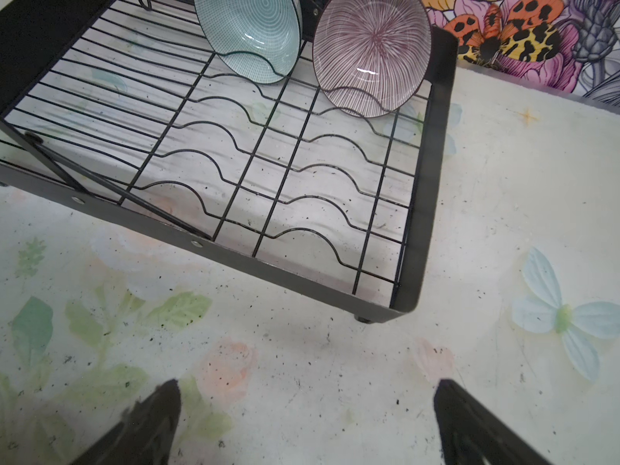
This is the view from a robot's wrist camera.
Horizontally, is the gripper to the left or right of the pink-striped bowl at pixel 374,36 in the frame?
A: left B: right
A

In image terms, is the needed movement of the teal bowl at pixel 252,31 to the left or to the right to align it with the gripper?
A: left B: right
B

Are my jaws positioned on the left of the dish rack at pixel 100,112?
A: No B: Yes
A

